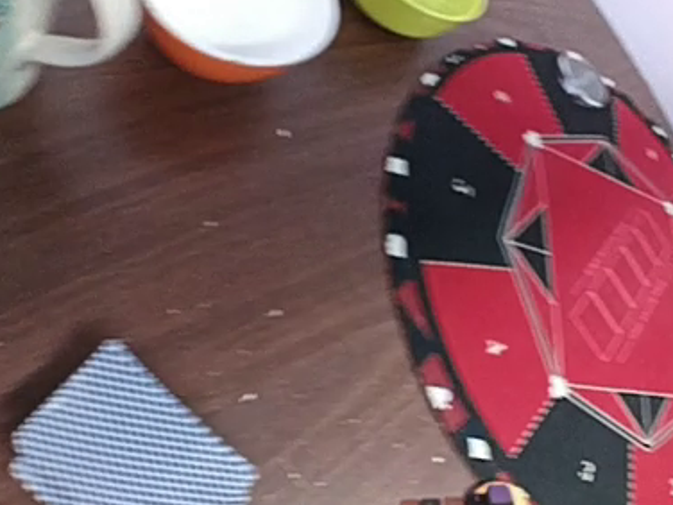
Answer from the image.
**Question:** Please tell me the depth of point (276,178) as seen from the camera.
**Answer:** approximately 0.347m

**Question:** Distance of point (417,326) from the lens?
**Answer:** approximately 0.352m

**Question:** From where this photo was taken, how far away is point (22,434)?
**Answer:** approximately 0.212m

